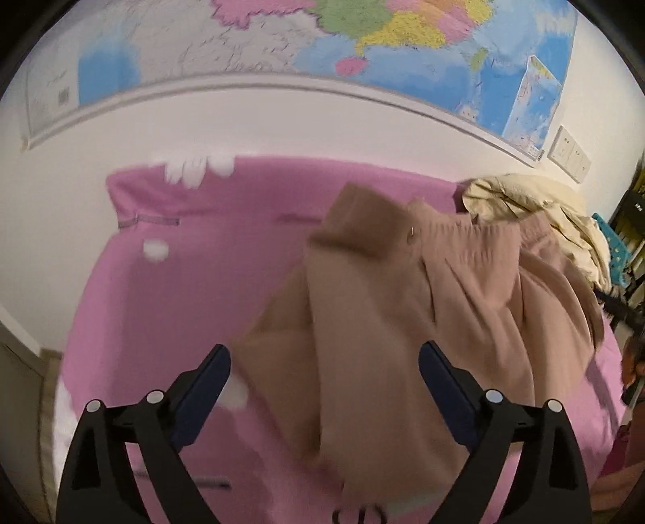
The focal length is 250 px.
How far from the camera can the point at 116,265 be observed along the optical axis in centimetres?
16.6

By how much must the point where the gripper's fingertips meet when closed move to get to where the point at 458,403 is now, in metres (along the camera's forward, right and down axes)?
(-0.060, 0.049, 0.010)

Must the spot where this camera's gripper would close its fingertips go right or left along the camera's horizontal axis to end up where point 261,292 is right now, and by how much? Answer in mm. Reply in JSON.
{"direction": "left", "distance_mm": 46}

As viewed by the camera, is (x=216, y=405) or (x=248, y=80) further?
(x=248, y=80)

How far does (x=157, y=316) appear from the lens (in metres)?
0.149

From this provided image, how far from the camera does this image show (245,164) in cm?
24.4

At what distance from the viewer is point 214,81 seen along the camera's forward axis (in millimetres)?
173

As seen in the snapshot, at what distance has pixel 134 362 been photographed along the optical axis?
0.403 feet

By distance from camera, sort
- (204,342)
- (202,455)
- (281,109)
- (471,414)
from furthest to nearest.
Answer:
(281,109), (204,342), (202,455), (471,414)

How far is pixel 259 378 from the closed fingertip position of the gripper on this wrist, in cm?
4.4

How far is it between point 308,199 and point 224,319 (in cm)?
17.6

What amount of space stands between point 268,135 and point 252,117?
2.8 centimetres

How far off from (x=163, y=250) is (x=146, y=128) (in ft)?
0.488

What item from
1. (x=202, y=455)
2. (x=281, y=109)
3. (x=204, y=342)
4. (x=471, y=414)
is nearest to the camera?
(x=471, y=414)

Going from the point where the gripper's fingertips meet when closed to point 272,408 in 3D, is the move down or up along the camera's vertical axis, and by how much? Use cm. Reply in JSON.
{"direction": "down", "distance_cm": 4.0}

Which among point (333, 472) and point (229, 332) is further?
point (229, 332)

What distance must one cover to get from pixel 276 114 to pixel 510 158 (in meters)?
0.366

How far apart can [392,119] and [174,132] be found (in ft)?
0.811

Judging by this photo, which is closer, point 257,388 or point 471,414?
point 471,414

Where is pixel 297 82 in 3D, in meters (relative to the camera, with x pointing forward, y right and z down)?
(0.194, -0.025, -0.198)

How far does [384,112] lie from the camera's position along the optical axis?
23.1cm

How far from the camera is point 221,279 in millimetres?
183

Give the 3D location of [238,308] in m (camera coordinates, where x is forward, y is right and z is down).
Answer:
(0.169, -0.060, 0.022)

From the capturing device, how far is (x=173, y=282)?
171 millimetres

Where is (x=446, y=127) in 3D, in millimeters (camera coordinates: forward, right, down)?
(248, 161, -194)

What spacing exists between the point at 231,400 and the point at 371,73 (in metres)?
0.315

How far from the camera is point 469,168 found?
0.298m
